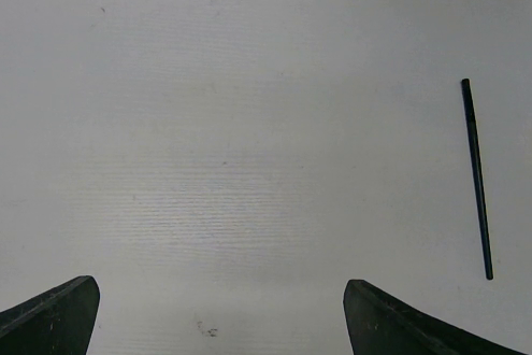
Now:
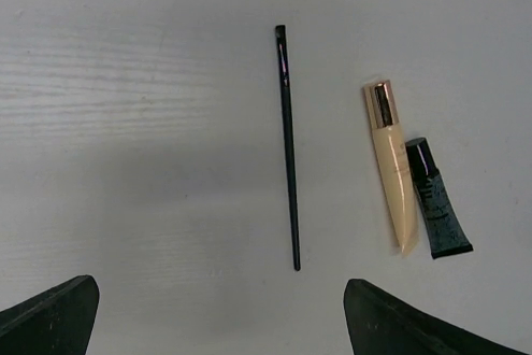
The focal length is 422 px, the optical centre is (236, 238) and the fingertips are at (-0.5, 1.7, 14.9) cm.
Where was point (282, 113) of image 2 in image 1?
[469, 143]
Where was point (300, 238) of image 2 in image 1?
[491, 251]
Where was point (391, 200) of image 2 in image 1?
out of view
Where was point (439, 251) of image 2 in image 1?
out of view
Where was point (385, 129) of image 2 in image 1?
out of view
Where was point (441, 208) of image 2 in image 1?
out of view
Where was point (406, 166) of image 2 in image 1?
out of view
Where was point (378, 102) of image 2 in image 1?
out of view
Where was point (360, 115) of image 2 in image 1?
out of view
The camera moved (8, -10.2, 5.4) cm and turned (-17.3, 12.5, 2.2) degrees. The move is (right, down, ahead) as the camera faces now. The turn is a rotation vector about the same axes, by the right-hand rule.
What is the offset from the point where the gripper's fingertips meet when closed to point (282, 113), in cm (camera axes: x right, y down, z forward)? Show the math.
Same point in image 1: (469, 143)
Lens distortion: small
Without the rotation = (469, 143) rotated by (17.3, -12.5, -2.2) degrees = (373, 3)
Shift in y = 3 − 113 = -110 px
Pixels from centre = 3 − 238 = -235 px
Depth = (focal length × move down − pixels from centre × move ahead) / shift = (422 × (-10.2) − (-235) × 5.4) / (-110) = (-4304.4 − (-1269)) / (-110) = -3035.4 / (-110) = 27.6 cm
Right of the camera = (x − centre x) × depth / focal length = (282 − 236) × 27.6 / 422 = 3.0 cm
Down from the camera = (y − centre y) × depth / focal length = (113 − 238) × 27.6 / 422 = -8.2 cm
From the fingertips = (right, down, depth) − fingertips = (3.0, -8.2, 27.6) − (-0.5, 1.7, 14.9) = (3.5, -9.9, 12.7) cm
Would closing now pinch that exact spot? no
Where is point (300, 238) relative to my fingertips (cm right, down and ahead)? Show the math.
Same point in image 1: (491, 251)
Lens distortion: small
Without the rotation = (491, 251) rotated by (17.3, -12.5, -2.2) degrees = (383, 118)
Shift in y = 118 − 238 = -120 px
Pixels from centre = 118 − 238 = -120 px
Depth = (focal length × move down − pixels from centre × move ahead) / shift = (422 × (-10.2) − (-120) × 5.4) / (-120) = (-4304.4 − (-648)) / (-120) = -3656.4 / (-120) = 30.5 cm
Right of the camera = (x − centre x) × depth / focal length = (300 − 236) × 30.5 / 422 = 4.6 cm
Down from the camera = (y − centre y) × depth / focal length = (238 − 238) × 30.5 / 422 = 0.0 cm
From the fingertips = (right, down, depth) − fingertips = (4.6, 0.0, 30.5) − (-0.5, 1.7, 14.9) = (5.1, -1.7, 15.6) cm
Would closing now pinch that exact spot? no
